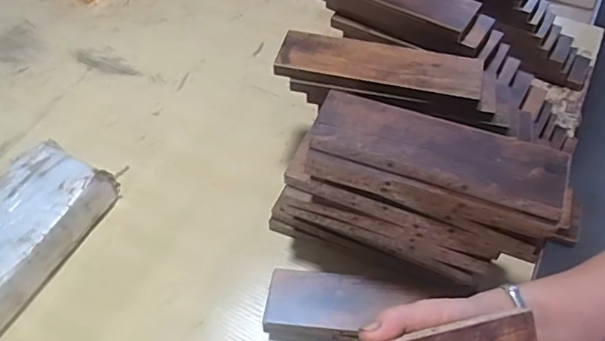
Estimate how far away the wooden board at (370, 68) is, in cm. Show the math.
Endpoints: (278, 52), (495, 91)
Actual size ≈ 23.6 cm
Size in pixels = √((495 − 278)² + (91 − 52)²) = 220 px
Focal length ≈ 530 px
Depth = focal length × actual size / size in pixels = 530 × 23.6 / 220 = 56.9 cm
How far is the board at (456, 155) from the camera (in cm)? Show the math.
Endpoints: (317, 116), (566, 187)
Actual size ≈ 22.4 cm
Size in pixels = √((566 − 317)² + (187 − 116)²) = 259 px
Depth = focal length × actual size / size in pixels = 530 × 22.4 / 259 = 45.8 cm
